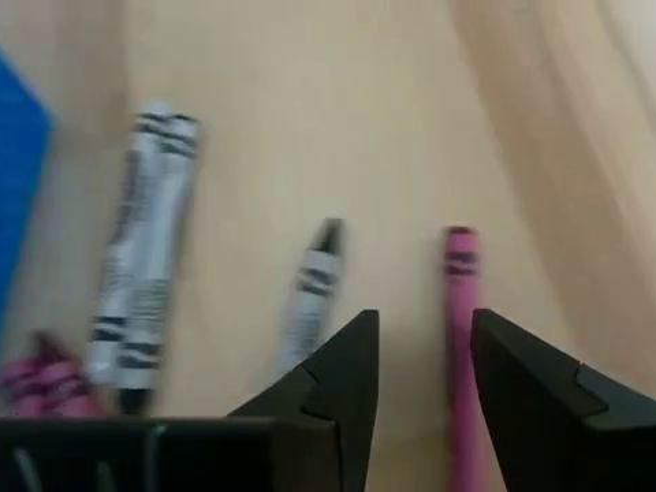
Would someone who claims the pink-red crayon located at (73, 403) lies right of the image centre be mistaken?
yes
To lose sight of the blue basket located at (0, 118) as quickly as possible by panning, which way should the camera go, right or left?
right
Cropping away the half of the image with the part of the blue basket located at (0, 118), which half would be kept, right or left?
right
